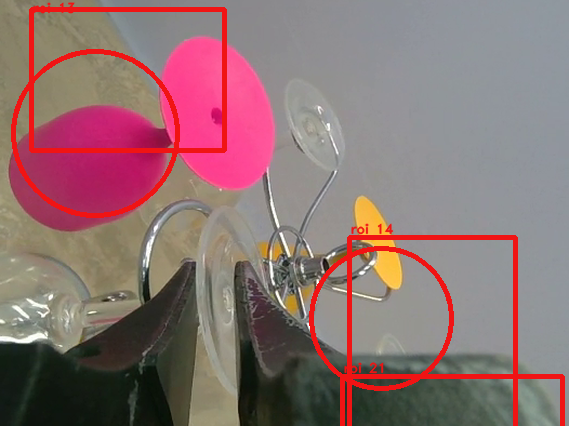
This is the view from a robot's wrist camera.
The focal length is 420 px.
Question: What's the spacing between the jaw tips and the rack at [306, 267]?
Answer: 96 mm

